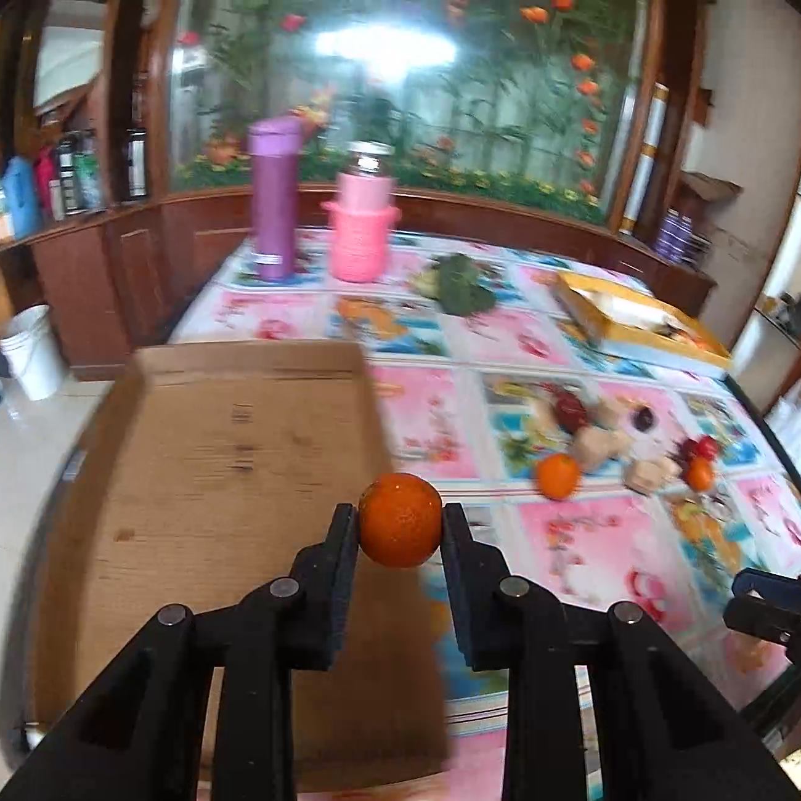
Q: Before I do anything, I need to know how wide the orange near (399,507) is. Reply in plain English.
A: Edge to edge, the orange near (399,507) spans 1.0 in.
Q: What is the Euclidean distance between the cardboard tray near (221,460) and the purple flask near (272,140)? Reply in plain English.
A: Going straight from the cardboard tray near (221,460) to the purple flask near (272,140) covers 14.5 in.
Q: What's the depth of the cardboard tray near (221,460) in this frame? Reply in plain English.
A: Measured from the camera, the cardboard tray near (221,460) is 9.8 in away.
